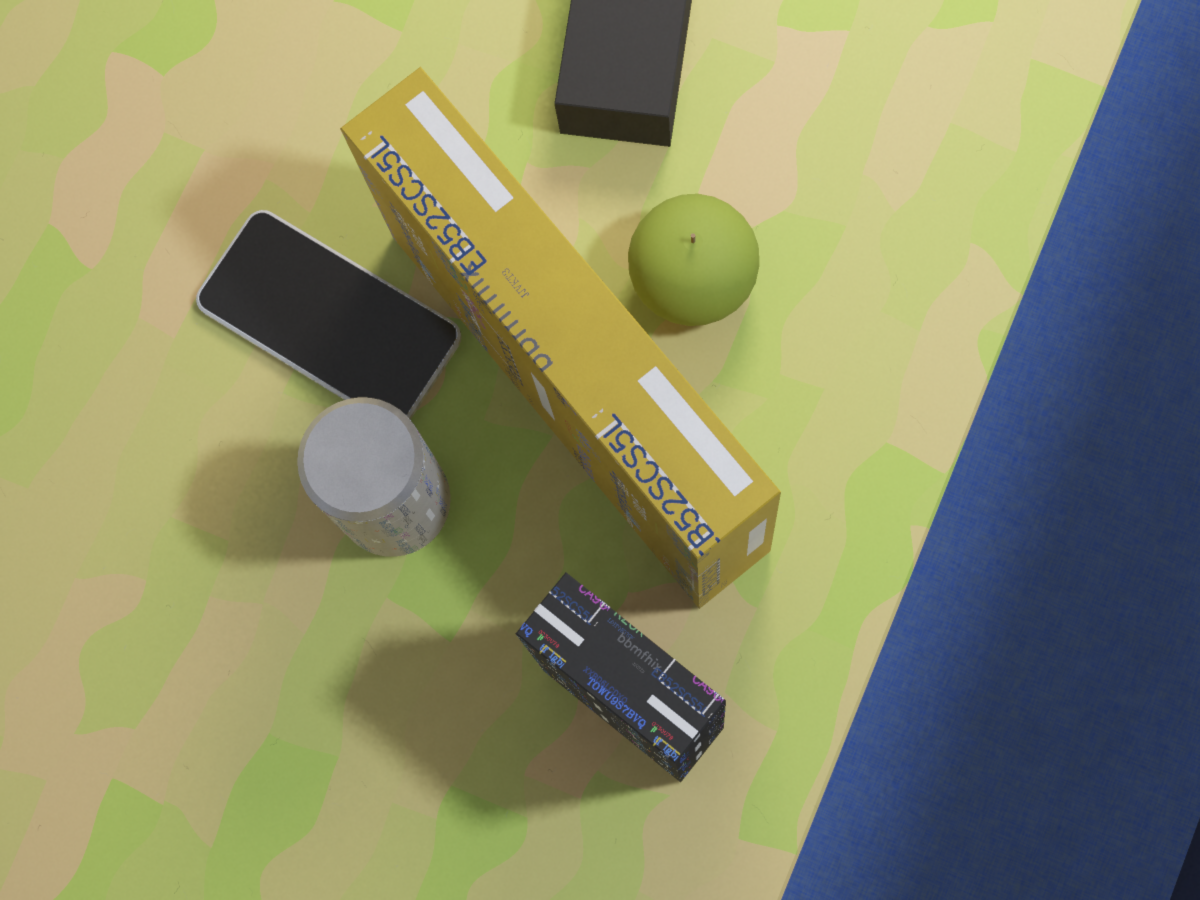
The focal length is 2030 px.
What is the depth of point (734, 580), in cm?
115.0
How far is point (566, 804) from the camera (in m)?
1.130
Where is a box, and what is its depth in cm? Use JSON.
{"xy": [623, 677], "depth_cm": 97.0}
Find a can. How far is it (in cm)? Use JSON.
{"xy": [374, 476], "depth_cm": 105.0}
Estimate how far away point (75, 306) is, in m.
1.207
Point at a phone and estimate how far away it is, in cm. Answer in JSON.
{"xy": [327, 315], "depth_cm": 118.9}
